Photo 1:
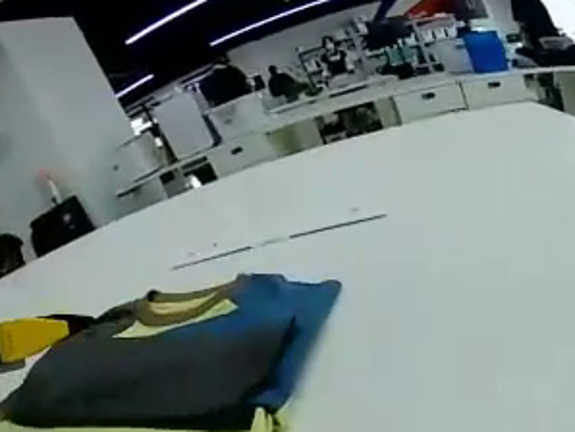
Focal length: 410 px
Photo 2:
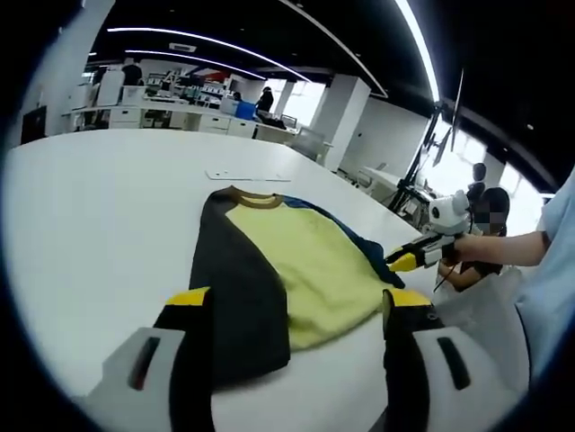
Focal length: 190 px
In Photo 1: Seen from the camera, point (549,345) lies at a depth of 19 cm.
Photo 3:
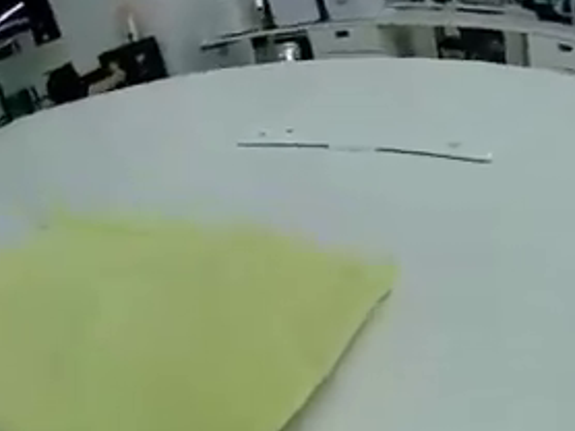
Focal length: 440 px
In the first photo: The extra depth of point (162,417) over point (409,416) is 4 cm.
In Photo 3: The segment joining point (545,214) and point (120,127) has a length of 71 cm.
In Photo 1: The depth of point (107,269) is 69 cm.
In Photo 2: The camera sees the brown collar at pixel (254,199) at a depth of 44 cm.
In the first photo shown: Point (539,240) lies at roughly 30 cm from the camera.
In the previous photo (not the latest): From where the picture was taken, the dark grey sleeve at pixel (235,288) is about 20 cm away.
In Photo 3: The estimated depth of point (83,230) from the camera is 37 cm.
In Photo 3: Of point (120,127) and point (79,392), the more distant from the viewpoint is point (120,127).
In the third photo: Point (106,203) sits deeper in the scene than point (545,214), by 13 cm.
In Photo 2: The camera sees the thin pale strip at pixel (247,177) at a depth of 55 cm.
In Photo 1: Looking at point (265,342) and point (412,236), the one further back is point (412,236).
